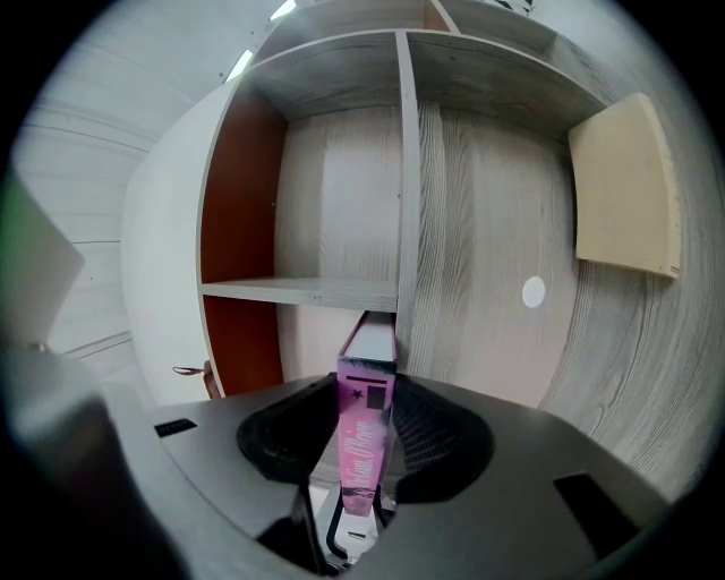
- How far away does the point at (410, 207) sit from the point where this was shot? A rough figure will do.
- Around 10 cm
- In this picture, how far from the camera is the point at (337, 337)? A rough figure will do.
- Around 27 cm
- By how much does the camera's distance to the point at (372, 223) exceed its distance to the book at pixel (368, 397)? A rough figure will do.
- Around 14 cm
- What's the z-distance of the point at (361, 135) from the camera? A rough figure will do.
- Around 21 cm
